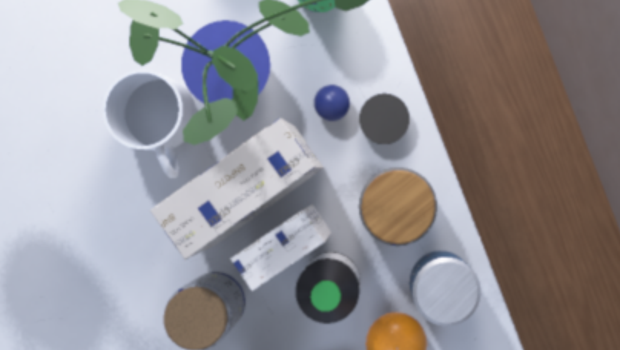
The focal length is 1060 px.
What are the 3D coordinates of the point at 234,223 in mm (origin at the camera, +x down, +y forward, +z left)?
(48, 1058, 74)

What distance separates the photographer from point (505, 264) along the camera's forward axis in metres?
2.05

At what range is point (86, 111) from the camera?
4.162ft

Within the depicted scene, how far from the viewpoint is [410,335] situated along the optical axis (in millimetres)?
1187

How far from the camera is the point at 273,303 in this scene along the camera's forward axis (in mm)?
1257

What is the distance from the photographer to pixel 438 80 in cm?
205.9

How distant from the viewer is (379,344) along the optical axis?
3.901 ft

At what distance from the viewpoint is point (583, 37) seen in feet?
5.70

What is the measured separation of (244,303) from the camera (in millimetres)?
1246

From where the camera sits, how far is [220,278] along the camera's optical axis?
1201 mm
